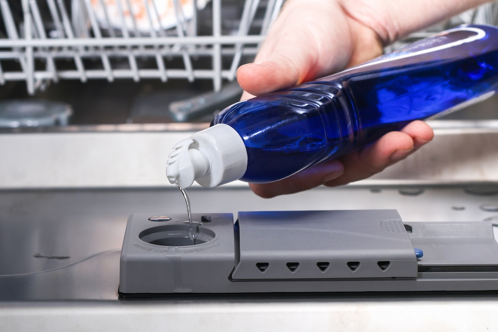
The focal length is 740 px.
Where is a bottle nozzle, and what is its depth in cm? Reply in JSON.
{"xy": [207, 158], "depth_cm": 35.5}
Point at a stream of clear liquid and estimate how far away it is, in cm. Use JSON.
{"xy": [188, 213], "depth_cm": 38.6}
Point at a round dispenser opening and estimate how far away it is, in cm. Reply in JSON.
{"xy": [176, 235], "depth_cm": 39.0}
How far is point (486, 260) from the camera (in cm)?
37.4
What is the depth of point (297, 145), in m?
0.386
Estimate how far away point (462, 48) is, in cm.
47.8
